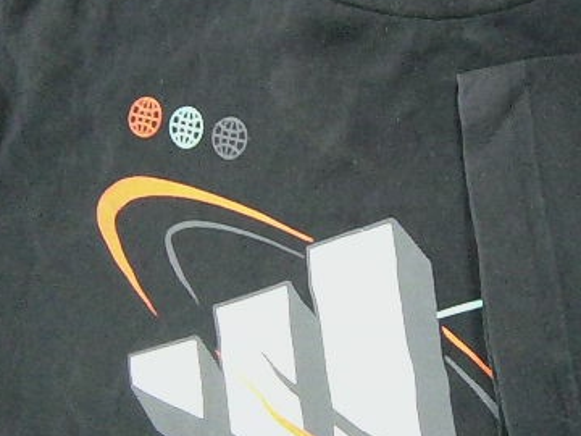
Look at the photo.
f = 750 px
Operator: Which is nearer to the camera, would you say: the point at x=452, y=299 or the point at x=576, y=414?
Robot: the point at x=576, y=414
Operator: Depth of the point at x=543, y=402 from the viewer? A rough figure will do.
Robot: 23cm
Operator: please estimate depth for the point at x=218, y=257
A rough figure will do.
Robot: 32cm
Operator: Estimate how far from the lens the point at x=273, y=351 is. A rough figure will do.
Robot: 30cm
